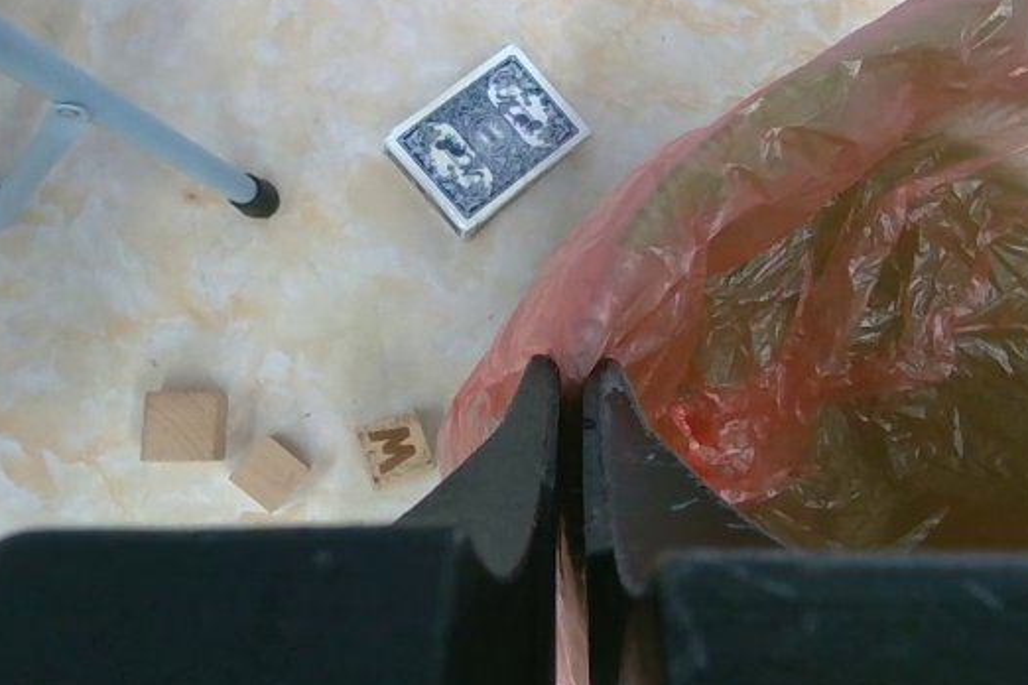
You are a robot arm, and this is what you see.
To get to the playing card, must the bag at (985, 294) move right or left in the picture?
Left.
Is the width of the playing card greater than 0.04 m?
Yes.
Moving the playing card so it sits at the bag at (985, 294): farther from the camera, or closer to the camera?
Closer.
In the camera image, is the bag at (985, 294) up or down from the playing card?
Down.
